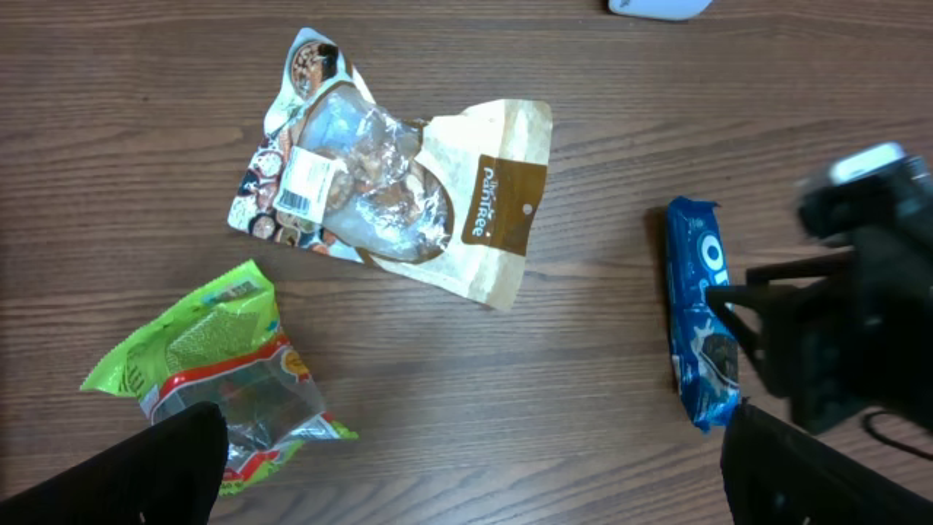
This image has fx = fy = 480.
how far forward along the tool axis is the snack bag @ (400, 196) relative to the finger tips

27.0 centimeters

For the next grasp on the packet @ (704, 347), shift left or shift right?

right

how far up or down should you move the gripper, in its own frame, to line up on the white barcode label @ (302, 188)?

2.9 centimeters down

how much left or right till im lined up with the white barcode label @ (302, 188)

12.0 centimeters to the left

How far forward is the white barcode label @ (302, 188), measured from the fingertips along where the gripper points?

25.9 centimeters

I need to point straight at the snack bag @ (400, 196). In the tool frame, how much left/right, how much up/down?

5.1 centimeters to the left, 3.8 centimeters down

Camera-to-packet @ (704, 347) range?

37.8 centimeters

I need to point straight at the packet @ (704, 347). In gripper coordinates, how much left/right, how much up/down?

18.9 centimeters to the right, 15.4 centimeters down

